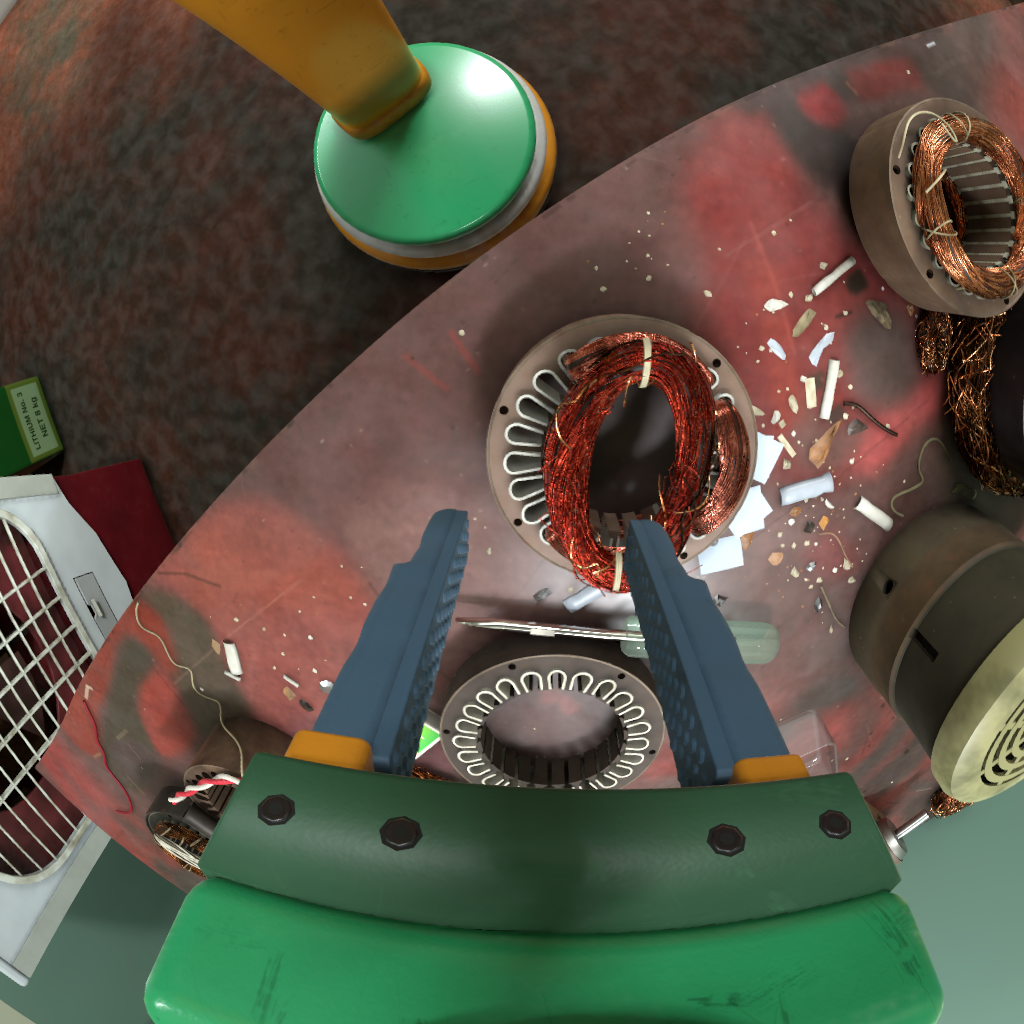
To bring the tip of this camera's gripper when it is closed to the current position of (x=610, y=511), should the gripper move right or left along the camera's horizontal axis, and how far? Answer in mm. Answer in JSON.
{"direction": "right", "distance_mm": 42}

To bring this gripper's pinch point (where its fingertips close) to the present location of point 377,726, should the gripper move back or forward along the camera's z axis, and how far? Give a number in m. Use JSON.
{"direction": "back", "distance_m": 0.089}

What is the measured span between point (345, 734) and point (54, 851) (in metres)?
1.186

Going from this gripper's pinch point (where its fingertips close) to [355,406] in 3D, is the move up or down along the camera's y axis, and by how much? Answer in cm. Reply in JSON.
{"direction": "up", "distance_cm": 6.4}

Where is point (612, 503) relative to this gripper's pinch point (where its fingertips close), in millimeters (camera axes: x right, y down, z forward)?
(42, -13, 113)

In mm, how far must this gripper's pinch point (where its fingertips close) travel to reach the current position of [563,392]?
115

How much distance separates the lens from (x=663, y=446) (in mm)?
267

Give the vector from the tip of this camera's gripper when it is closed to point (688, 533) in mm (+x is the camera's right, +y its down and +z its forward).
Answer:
(65, 1, 54)

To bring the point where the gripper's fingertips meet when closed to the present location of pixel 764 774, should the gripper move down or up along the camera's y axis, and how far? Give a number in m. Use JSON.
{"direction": "down", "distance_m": 0.031}

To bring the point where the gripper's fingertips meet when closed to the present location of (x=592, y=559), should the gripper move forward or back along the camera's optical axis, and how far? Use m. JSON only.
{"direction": "forward", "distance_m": 0.060}

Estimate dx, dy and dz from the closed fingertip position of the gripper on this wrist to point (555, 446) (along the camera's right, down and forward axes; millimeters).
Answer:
(6, -35, 44)

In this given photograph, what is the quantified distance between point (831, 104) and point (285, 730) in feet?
1.800

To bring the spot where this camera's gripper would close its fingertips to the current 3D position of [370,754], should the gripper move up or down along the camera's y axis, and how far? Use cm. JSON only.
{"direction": "down", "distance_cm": 2.8}

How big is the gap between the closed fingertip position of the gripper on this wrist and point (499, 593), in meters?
0.144

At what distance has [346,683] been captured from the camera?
8.7 centimetres

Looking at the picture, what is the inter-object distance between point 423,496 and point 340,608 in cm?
9.6

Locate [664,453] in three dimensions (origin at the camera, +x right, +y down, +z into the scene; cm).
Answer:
(7.9, -3.0, 26.9)

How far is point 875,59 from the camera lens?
169mm

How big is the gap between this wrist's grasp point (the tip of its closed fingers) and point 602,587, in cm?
7.5

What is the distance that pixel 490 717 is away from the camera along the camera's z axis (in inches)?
13.56
